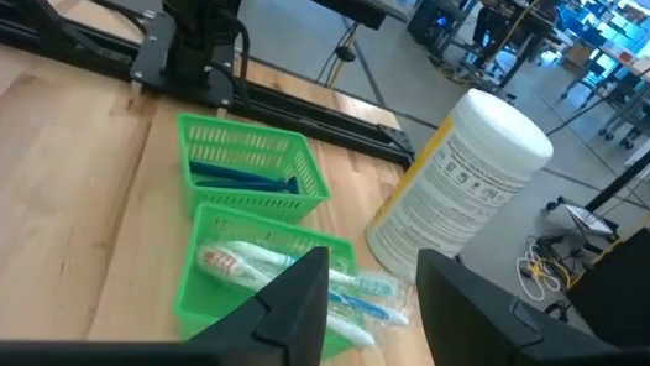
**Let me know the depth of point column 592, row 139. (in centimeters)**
495.2

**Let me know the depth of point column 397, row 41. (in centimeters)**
449.2

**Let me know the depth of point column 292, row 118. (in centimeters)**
60.7

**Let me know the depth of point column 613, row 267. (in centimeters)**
196.8

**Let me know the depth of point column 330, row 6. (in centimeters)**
86.1

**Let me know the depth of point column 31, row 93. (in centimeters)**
43.6

